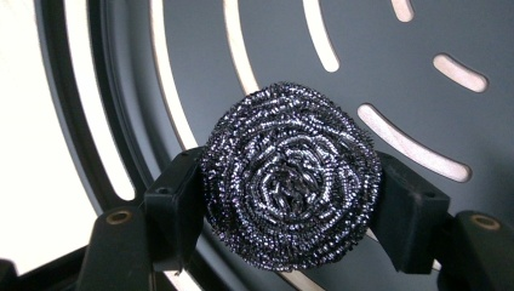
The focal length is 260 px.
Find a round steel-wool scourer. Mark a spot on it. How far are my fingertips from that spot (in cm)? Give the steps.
Where the fingertips would meet: at (277, 160), depth ≈ 11.2 cm
Round steel-wool scourer: at (291, 169), depth ≈ 6.4 cm
Ahead = object depth − fingertip depth = 6.4 − 11.2 = -4.8 cm
Right of the fingertips ≈ 0.0 cm
Down from the fingertips ≈ -0.1 cm
Distance = √(ahead² + right² + down²) = √((-4.8)² + 0.0² + (-0.1)²) = 4.8 cm
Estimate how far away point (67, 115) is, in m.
0.104
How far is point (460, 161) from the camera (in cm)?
11.9
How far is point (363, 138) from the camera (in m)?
0.065
